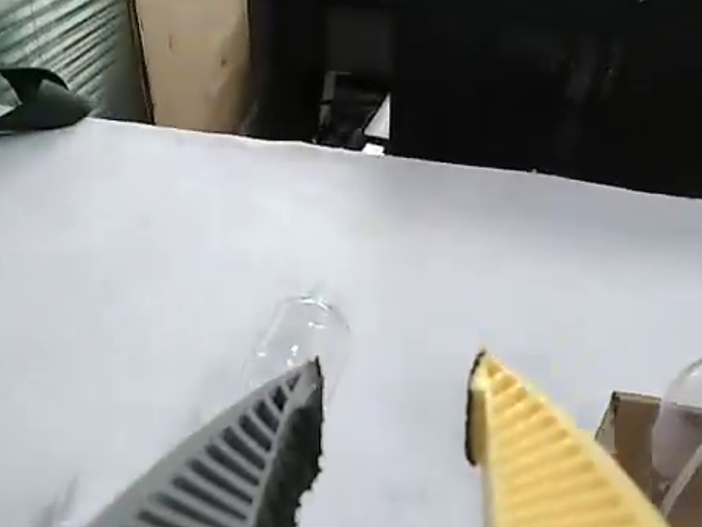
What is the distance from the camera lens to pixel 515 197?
0.47 metres

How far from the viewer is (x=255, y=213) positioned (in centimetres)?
43.6

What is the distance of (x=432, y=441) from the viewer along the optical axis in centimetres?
30.8

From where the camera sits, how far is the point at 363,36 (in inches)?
70.52

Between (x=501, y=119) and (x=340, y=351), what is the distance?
14.24 inches

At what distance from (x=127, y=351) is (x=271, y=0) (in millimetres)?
1244

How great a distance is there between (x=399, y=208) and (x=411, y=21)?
0.750 ft

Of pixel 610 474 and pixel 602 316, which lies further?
pixel 602 316

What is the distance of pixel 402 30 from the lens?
0.60 m

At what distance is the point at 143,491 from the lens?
0.09m

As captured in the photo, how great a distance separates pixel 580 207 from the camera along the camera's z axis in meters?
0.46

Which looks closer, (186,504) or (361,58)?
(186,504)

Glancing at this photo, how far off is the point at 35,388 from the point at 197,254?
11.4 cm

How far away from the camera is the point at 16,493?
28.0 centimetres

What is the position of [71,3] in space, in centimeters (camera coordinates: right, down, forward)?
(-32.9, -30.6, 83.5)

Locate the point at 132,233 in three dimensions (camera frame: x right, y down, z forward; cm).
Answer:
(-12.7, -1.7, 41.4)

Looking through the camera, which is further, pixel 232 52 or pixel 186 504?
pixel 232 52
